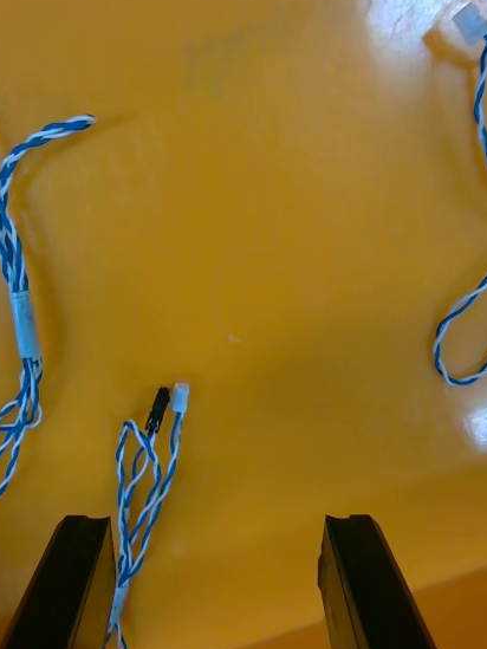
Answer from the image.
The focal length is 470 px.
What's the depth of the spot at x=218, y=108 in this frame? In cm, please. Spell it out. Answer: Twelve centimetres.
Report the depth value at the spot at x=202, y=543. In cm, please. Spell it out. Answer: Seventeen centimetres.
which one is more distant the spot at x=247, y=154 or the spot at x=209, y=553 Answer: The spot at x=209, y=553.
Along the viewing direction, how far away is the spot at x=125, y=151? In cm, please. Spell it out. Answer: Thirteen centimetres.
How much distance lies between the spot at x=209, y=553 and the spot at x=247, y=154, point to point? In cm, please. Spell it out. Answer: Fourteen centimetres.
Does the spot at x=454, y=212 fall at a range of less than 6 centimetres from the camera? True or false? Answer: False.
